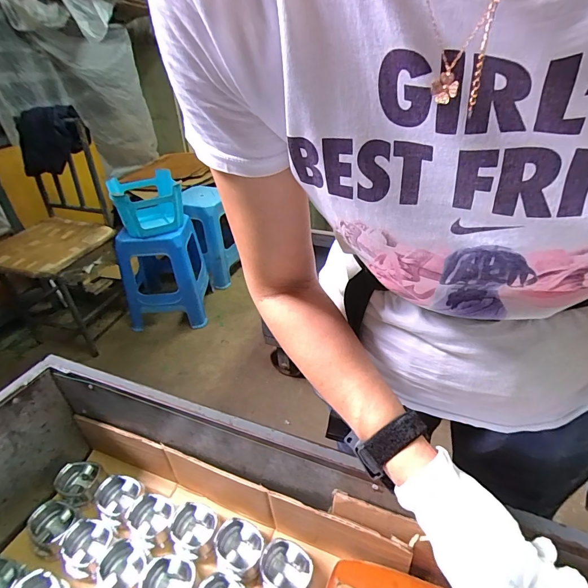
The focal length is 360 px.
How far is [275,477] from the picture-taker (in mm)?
525

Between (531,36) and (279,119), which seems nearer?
(531,36)

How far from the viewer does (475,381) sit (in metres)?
0.319

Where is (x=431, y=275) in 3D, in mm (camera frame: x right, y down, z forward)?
(92, -13, 243)

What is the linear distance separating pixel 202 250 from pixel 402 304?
5.161 feet

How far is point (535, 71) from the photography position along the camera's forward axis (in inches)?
5.71

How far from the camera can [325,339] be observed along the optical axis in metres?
0.337

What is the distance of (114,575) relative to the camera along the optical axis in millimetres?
518

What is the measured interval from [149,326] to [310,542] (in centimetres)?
130.8

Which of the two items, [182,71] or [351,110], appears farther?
[182,71]

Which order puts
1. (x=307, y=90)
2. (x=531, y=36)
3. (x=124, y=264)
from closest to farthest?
(x=531, y=36), (x=307, y=90), (x=124, y=264)

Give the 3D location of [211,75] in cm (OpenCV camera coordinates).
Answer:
(-5.0, -13.3, 22.0)

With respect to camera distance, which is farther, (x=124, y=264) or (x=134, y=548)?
(x=124, y=264)

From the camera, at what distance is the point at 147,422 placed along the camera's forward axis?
0.610m

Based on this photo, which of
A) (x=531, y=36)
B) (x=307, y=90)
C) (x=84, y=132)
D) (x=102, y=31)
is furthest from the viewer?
(x=102, y=31)

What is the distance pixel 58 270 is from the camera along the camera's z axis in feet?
4.335

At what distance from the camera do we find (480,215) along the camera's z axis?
0.202 m

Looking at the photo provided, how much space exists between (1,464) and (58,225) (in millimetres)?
1269

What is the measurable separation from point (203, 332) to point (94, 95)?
1.496m

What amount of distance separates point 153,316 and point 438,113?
1.661 m

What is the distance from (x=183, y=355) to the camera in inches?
60.98

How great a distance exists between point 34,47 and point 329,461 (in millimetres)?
2371

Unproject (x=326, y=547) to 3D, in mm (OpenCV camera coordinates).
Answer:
(50, 394, 564)
